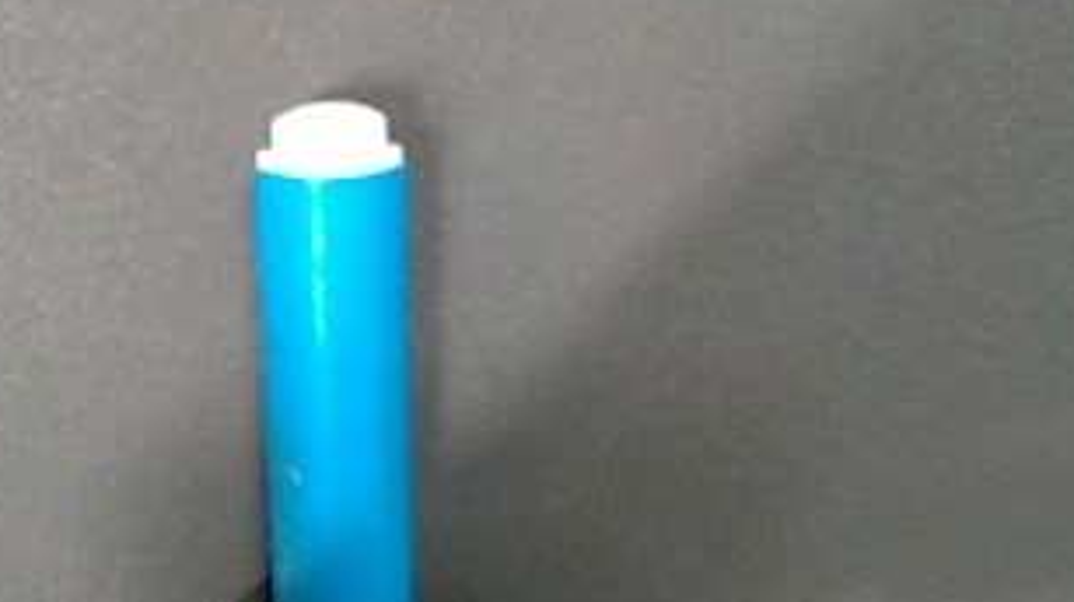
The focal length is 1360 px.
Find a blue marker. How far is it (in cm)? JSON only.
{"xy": [330, 173], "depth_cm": 13.1}
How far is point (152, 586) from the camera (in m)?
0.153
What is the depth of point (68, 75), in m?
0.143
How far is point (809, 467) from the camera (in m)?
0.153
